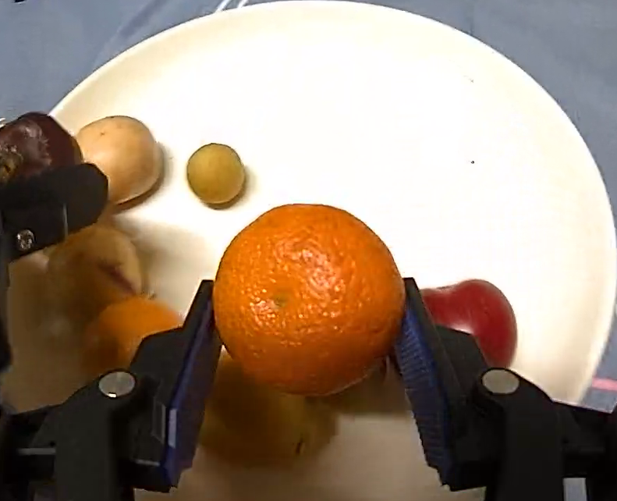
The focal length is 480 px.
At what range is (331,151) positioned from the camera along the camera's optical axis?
21.9cm

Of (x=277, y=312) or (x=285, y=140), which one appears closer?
(x=277, y=312)

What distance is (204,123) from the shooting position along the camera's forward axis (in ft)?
0.76

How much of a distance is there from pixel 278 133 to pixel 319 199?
0.04 meters

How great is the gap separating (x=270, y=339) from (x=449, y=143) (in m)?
0.15

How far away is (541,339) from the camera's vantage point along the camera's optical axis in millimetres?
153

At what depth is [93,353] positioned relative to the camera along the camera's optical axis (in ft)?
0.47

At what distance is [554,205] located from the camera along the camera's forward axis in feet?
0.58

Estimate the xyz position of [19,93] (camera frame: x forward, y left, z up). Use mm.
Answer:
(254, 186, 93)

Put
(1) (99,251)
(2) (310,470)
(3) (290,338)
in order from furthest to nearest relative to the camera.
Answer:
(1) (99,251) > (2) (310,470) > (3) (290,338)

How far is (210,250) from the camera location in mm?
197

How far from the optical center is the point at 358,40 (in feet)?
0.76

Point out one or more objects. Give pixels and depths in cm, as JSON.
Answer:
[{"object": "red fruit", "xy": [477, 313], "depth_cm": 13.4}, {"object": "pale tan fruit", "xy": [123, 158], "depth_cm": 19.1}, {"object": "dark purple fruit", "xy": [29, 145], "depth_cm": 12.4}, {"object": "small yellow-green fruit", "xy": [215, 172], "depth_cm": 19.2}, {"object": "orange", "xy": [310, 298], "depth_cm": 9.8}, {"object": "white plate", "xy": [395, 99], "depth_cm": 22.6}]

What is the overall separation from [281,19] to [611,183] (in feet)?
0.63

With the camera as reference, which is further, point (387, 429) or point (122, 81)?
point (122, 81)

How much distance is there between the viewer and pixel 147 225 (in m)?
0.20

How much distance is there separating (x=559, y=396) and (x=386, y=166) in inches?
4.94

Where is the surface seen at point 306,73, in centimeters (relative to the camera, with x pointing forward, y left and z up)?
(23.7, 0.1, 9.1)
